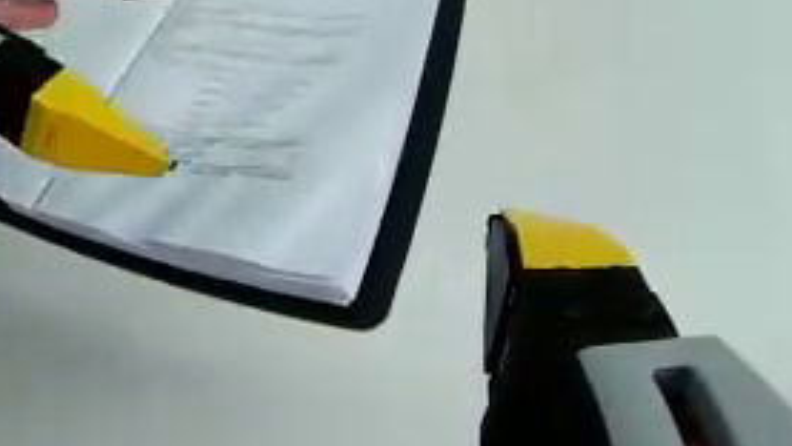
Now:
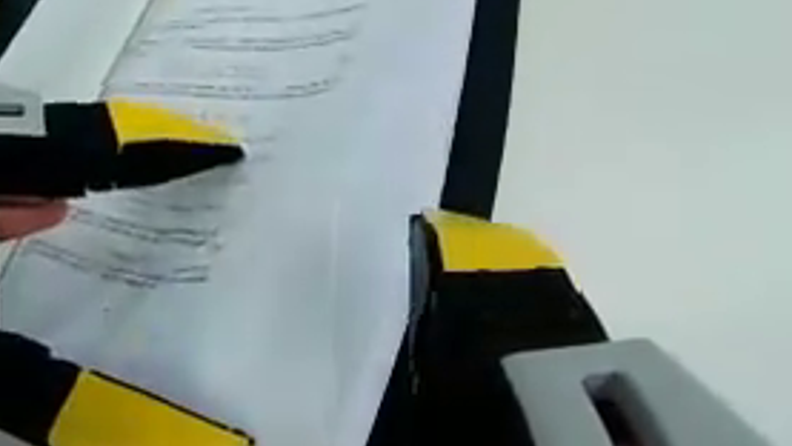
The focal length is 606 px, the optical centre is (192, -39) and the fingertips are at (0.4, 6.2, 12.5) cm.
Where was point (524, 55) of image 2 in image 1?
[450, 118]
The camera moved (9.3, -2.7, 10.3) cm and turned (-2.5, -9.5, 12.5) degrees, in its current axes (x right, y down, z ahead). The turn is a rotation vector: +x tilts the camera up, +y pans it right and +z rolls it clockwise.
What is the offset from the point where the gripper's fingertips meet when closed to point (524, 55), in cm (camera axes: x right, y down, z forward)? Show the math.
In image 1: (450, 118)
Lens distortion: large, but it mostly cancels out here
With the camera's turn undone = (450, 118) rotated by (2.5, 9.5, -12.5) degrees = (604, 28)
Shift in x = 604 - 524 = 80 px
Pixels from centre = 604 - 192 = 412 px
Depth = (focal length * move right - pixels from centre * move ahead) / shift = (606 * 9.3 - 412 * 10.3) / 80 = (5635.8 - 4243.6) / 80 = 1392.2 / 80 = 17.4 cm
Right of the camera ~ 10.7 cm
Down from the camera ~ 3.1 cm
From the fingertips = (right, down, depth) - fingertips = (10.7, 3.1, 17.4) - (0.4, 6.2, 12.5) = (10.3, -3.1, 4.9) cm
Between the fingers? no
